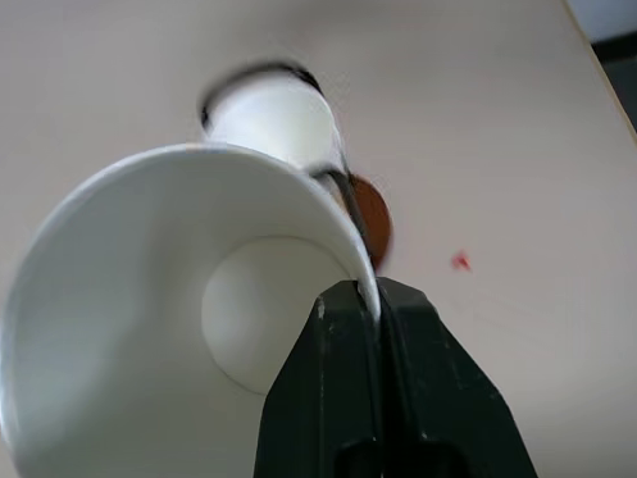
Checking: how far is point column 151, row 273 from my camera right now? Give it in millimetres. I'd say 125 millimetres.
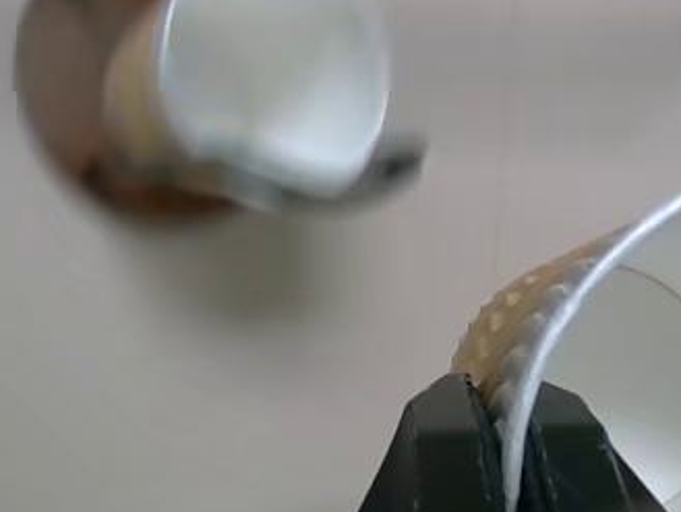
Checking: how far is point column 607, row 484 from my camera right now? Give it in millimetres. I'd say 66 millimetres.
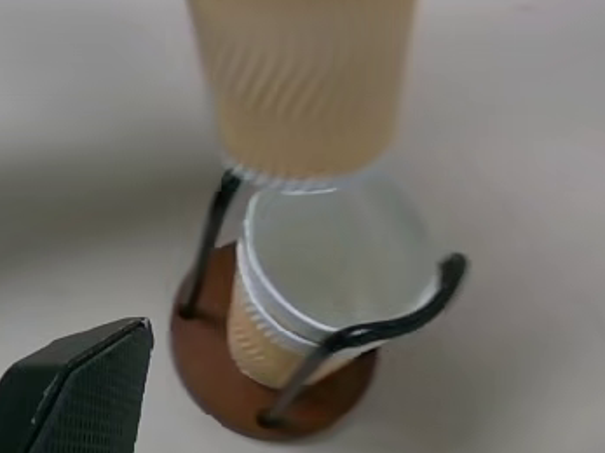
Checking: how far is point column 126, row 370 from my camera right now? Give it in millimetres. I'd say 93 millimetres.
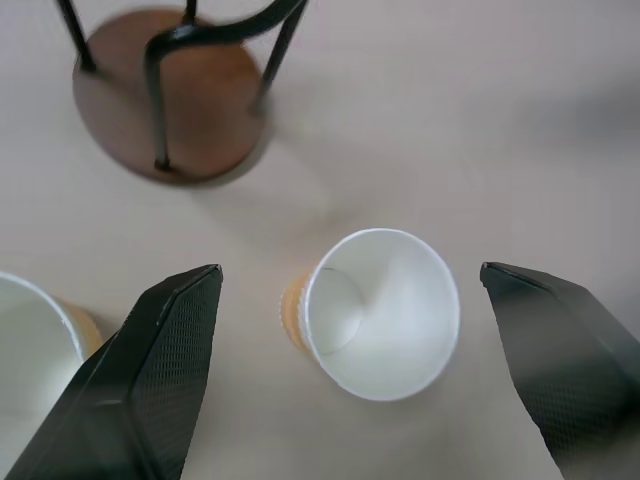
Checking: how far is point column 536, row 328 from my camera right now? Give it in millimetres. I'd say 79 millimetres.
